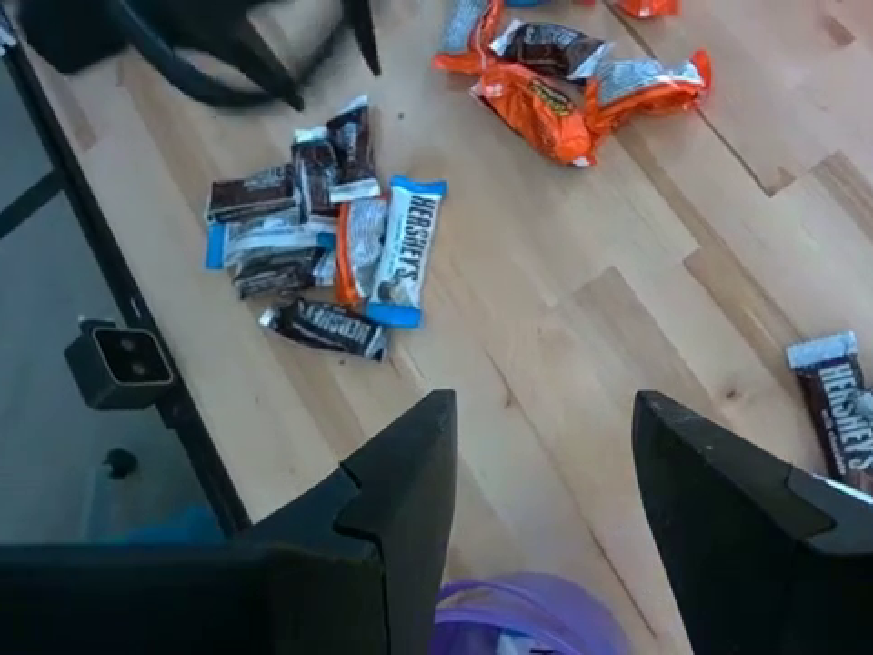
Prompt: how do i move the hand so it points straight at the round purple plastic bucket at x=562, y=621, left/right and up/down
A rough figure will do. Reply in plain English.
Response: Translate 0.01 m right and 0.14 m down.

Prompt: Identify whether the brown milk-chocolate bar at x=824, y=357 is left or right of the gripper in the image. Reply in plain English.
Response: Right, no doubt.

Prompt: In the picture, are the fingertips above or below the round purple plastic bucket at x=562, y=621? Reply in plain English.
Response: The fingertips appear above the round purple plastic bucket at x=562, y=621 in the picture.

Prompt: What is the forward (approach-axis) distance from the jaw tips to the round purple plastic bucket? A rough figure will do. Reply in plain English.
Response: The round purple plastic bucket: 0.09 m.

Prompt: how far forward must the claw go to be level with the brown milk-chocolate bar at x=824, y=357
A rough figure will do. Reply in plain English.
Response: About 0.17 m, forward only.

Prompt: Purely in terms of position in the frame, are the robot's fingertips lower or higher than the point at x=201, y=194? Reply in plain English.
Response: In the frame, the robot's fingertips appear lower than the point at x=201, y=194.

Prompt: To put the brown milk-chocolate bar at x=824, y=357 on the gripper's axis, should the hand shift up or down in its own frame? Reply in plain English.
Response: You'd move down.

